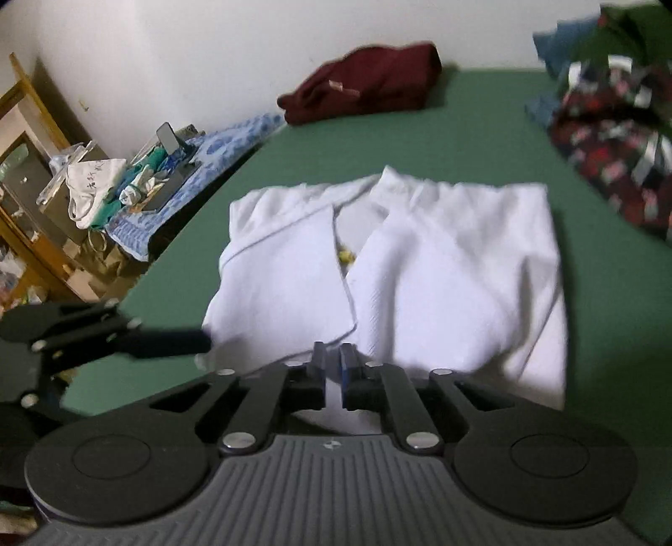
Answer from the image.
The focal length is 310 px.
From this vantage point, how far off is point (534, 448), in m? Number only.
0.05

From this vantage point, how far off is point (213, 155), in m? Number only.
0.63

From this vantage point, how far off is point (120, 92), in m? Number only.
0.92

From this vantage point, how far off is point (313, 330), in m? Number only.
0.15

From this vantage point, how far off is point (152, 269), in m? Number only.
0.38

